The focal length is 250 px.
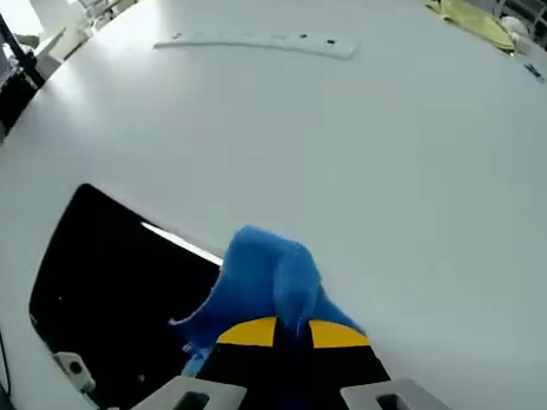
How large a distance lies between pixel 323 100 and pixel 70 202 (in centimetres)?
25.8

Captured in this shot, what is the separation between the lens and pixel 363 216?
0.503 feet

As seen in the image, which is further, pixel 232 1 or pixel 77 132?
pixel 232 1

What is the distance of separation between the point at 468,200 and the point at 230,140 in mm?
193

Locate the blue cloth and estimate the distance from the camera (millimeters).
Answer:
[264, 279], 120 millimeters

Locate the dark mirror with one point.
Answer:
[107,291]

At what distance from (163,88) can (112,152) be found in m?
0.091

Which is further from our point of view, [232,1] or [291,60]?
[232,1]

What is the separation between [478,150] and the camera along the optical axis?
0.164 meters

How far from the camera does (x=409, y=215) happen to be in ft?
0.489

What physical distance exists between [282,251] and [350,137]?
0.354 feet

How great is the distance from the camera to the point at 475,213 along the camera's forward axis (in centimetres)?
14.2

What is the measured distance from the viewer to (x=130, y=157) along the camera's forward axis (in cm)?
20.0

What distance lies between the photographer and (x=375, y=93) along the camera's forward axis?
0.199 metres

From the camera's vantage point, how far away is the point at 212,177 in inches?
7.01

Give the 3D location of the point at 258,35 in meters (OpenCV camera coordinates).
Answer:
(-0.020, -0.216, 0.265)

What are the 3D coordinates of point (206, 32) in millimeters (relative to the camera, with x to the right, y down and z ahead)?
(-100, -253, 292)

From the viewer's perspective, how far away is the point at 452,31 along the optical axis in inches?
10.42

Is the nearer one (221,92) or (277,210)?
(277,210)
